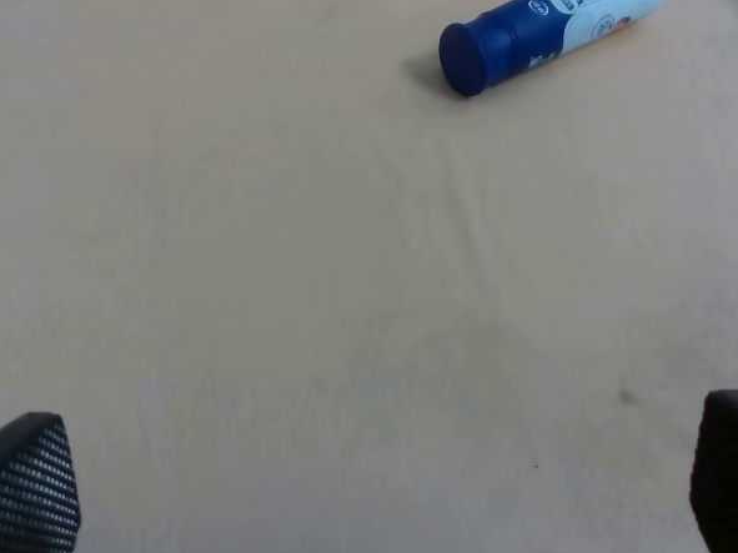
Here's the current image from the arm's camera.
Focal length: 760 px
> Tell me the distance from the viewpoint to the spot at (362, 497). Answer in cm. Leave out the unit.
36.6
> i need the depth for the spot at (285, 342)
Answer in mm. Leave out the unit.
412
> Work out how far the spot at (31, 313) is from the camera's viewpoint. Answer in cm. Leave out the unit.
41.5
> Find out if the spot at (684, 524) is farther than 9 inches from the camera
Yes
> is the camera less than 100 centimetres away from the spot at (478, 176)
Yes
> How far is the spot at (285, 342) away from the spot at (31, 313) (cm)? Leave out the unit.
13.9
